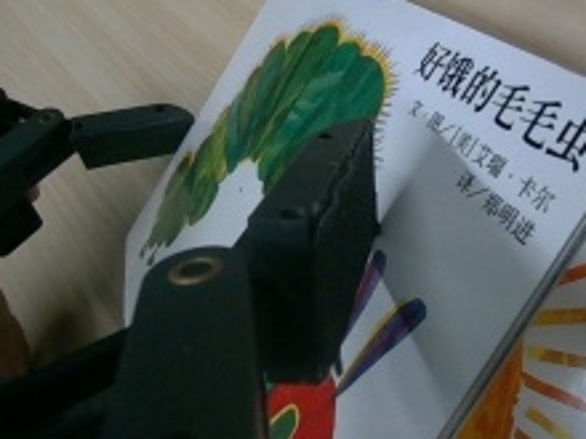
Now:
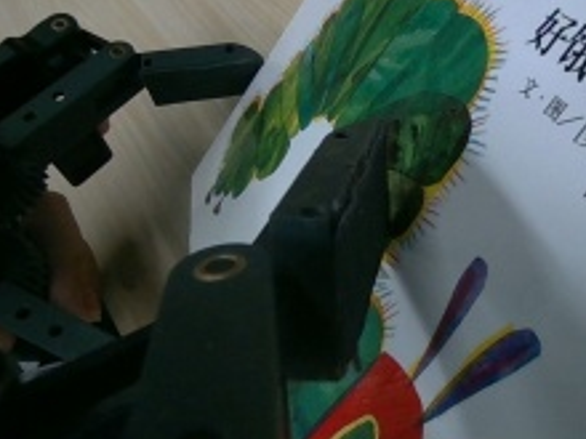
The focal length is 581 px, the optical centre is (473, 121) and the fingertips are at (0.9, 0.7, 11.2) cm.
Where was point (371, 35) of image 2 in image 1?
[289, 83]
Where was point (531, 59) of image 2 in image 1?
[417, 85]
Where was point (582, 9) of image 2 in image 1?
[454, 40]
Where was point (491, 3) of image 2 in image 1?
[386, 44]
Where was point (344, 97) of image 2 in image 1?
[267, 138]
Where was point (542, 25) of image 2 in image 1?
[425, 57]
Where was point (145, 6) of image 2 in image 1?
[81, 76]
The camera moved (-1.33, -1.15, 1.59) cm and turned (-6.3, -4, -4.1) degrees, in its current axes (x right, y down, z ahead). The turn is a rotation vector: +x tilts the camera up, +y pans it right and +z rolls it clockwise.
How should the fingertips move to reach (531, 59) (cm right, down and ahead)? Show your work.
In image 1: (417, 85)
Lens distortion: small
With the camera's turn undone = (417, 85) rotated by (6.3, 4, 4.1) degrees = (462, 18)
Parallax in x = 462 - 531 = -69 px
Pixels from centre = 462 - 473 = -11 px
Depth = (focal length × move right - pixels from centre × move ahead) / parallax = (581 × (-1.33) - (-11) × 1.59) / (-69) = (-772.73 - (-17.49)) / (-69) = -755.24 / (-69) = 10.9 cm
Right of the camera = (x - centre x) × depth / focal length = (531 - 473) × 10.9 / 581 = 1.1 cm
Down from the camera = (y - centre y) × depth / focal length = (59 - 121) × 10.9 / 581 = -1.2 cm
Offset = (right, down, depth) - fingertips = (1.1, -1.2, 10.9) - (0.9, 0.7, 11.2) = (0.2, -1.9, -0.3) cm
Between the fingers? no
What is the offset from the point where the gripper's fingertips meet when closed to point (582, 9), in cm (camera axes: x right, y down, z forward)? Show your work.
In image 1: (454, 40)
Lens distortion: small
With the camera's turn undone = (454, 40) rotated by (6.3, 4, 4.1) degrees = (503, -26)
Parallax in x = 503 - 582 = -79 px
Pixels from centre = 503 - 473 = 30 px
Depth = (focal length × move right - pixels from centre × move ahead) / parallax = (581 × (-1.33) - 30 × 1.59) / (-79) = (-772.73 - 47.7) / (-79) = -820.43 / (-79) = 10.4 cm
Right of the camera = (x - centre x) × depth / focal length = (582 - 473) × 10.4 / 581 = 2.0 cm
Down from the camera = (y - centre y) × depth / focal length = (9 - 121) × 10.4 / 581 = -2.0 cm
Offset = (right, down, depth) - fingertips = (2.0, -2.0, 10.4) - (0.9, 0.7, 11.2) = (1.1, -2.7, -0.8) cm
Between the fingers? no
